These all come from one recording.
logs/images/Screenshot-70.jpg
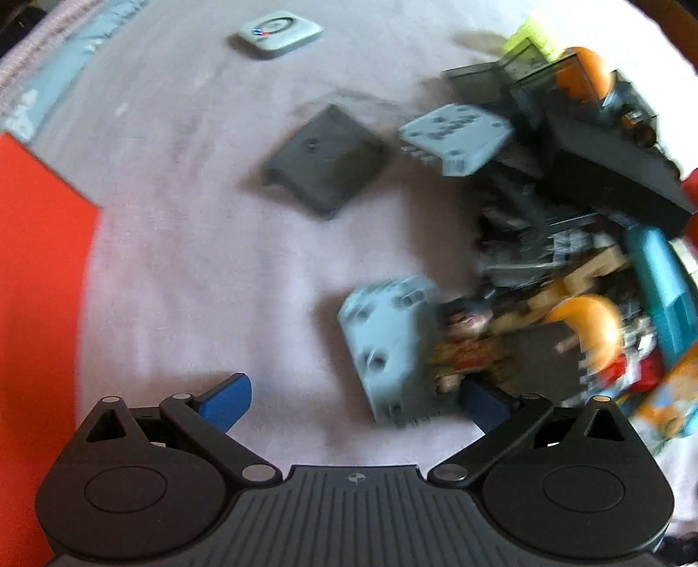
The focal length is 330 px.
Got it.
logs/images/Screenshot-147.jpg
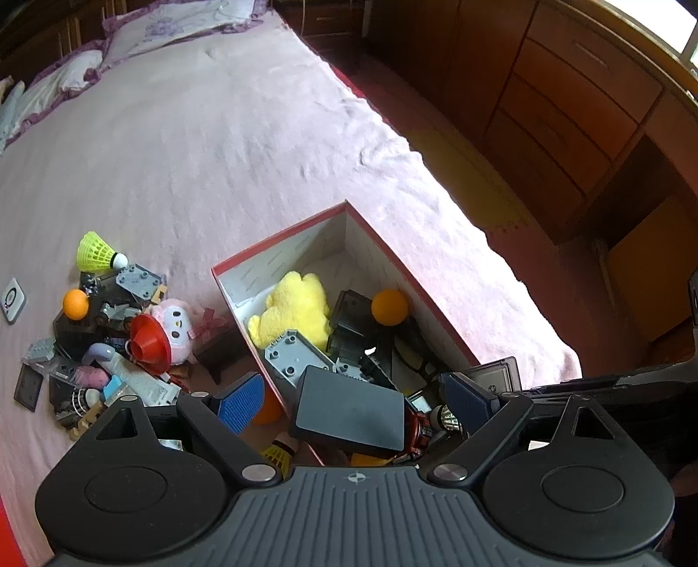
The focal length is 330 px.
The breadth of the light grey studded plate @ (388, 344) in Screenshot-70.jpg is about 1.6 inches.
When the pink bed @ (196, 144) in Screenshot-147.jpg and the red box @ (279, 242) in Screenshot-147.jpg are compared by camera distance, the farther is the pink bed.
